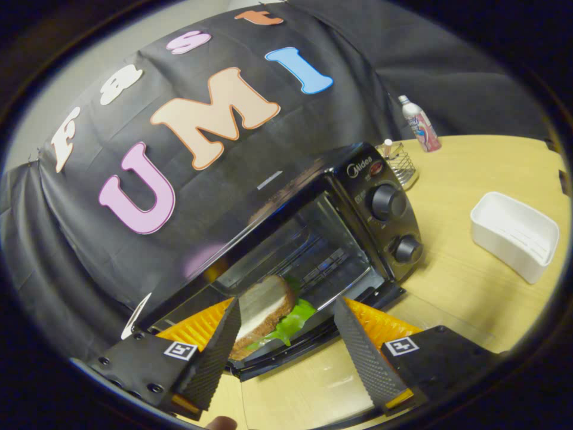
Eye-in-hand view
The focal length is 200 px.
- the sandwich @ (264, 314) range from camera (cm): 15.8
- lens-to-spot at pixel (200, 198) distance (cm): 59.0
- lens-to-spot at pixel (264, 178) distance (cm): 62.8
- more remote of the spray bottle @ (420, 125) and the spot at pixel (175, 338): spray bottle @ (420, 125)
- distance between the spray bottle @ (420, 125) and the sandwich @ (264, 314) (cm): 58.5
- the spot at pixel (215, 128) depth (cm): 55.0
